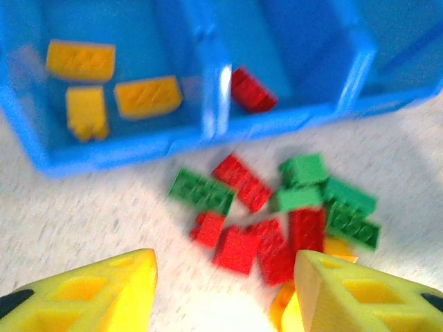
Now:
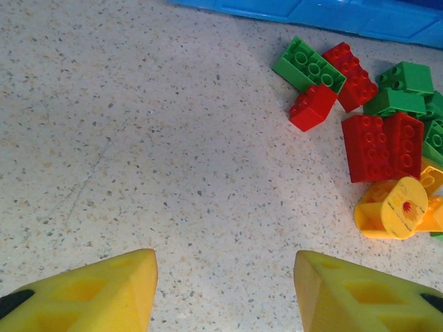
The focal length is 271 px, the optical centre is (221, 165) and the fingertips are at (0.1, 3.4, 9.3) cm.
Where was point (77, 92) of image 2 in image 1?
out of view
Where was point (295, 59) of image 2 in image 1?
[184, 188]
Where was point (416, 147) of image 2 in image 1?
[318, 237]
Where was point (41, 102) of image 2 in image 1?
out of view
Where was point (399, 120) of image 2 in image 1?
[297, 215]
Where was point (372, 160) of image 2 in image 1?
[273, 265]
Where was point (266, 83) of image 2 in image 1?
[164, 212]
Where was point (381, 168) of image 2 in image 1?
[284, 270]
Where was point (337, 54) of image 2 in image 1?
[225, 169]
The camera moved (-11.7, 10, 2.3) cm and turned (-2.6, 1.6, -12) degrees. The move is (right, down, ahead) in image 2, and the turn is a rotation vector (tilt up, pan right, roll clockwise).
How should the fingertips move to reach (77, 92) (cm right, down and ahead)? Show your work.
In image 1: out of view, so can't triangulate
Depth by eye ≈ 20.2 cm
Right of the camera ≈ -10.9 cm
Down from the camera ≈ -5.5 cm
From the fingertips = (right, down, depth) − fingertips = (-10.9, -5.5, 20.2) − (0.1, 3.4, 9.3) = (-11.0, -8.9, 10.9) cm
Would closing now pinch that exact spot? no
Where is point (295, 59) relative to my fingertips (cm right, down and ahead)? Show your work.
In image 1: (184, 188)
Lens distortion: small
Without the rotation = (184, 188) rotated by (2.6, -1.6, 12) degrees = (174, 167)
Shift in x = 174 − 295 = -121 px
Pixels from centre = 174 − 221 = -47 px
Depth = (focal length × move right − pixels from centre × move ahead) / shift = (271 × (-11.7) − (-47) × 2.3) / (-121) = (-3170.7 − (-108.1)) / (-121) = -3062.6 / (-121) = 25.3 cm
Right of the camera = (x − centre x) × depth / focal length = (295 − 221) × 25.3 / 271 = 6.9 cm
Down from the camera = (y − centre y) × depth / focal length = (59 − 165) × 25.3 / 271 = -9.9 cm
From the fingertips = (right, down, depth) − fingertips = (6.9, -9.9, 25.3) − (0.1, 3.4, 9.3) = (6.8, -13.3, 16.0) cm
Would closing now pinch that exact spot? no
